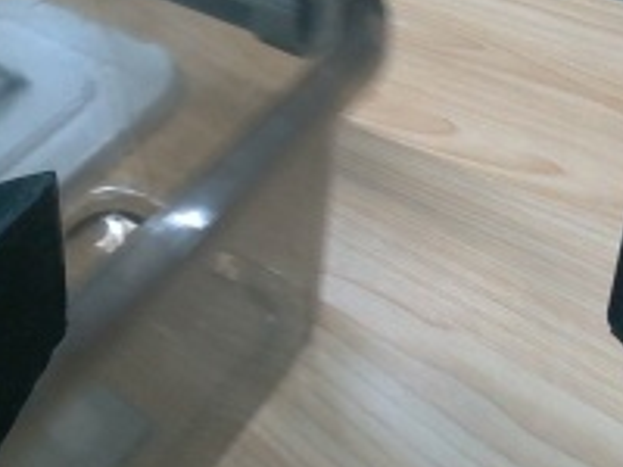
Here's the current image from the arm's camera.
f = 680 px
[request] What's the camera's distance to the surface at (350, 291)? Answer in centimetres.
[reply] 26.0 centimetres.
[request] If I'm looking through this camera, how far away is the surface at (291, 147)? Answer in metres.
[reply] 0.147 metres.
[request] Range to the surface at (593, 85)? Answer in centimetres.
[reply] 32.6 centimetres.
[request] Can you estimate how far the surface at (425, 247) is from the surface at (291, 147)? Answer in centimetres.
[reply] 13.5 centimetres.
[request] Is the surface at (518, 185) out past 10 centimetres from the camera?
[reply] Yes.
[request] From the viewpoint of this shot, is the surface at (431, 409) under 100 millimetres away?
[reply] No.
